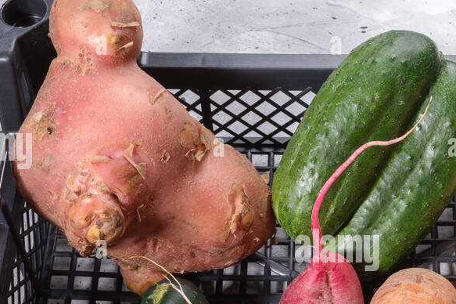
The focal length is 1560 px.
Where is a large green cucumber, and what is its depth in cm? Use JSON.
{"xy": [382, 171], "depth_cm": 77.7}
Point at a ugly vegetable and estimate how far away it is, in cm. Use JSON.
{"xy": [132, 153], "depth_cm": 72.8}
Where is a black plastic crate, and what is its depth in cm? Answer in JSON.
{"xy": [245, 295], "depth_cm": 80.9}
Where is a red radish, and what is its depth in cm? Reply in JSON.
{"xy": [326, 292], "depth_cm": 74.4}
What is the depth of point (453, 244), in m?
0.829
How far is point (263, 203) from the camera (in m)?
0.788
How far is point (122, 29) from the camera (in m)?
0.740
